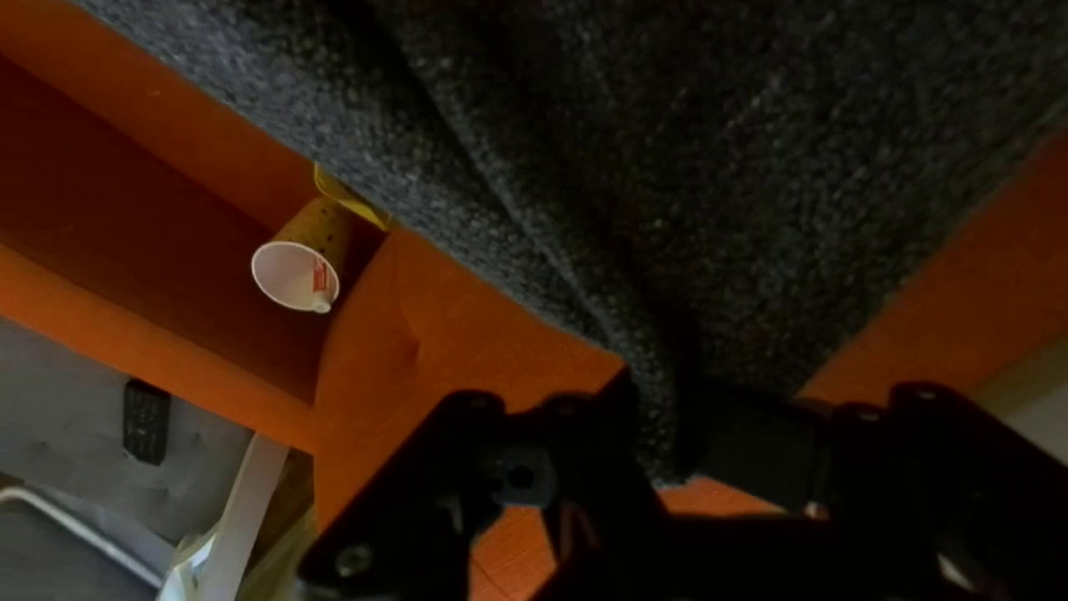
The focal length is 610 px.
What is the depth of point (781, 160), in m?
0.12
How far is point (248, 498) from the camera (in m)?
0.78
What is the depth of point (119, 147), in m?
0.66
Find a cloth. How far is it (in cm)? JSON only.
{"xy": [695, 165], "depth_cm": 12.6}
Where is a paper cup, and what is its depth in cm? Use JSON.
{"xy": [298, 264], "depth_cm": 64.1}
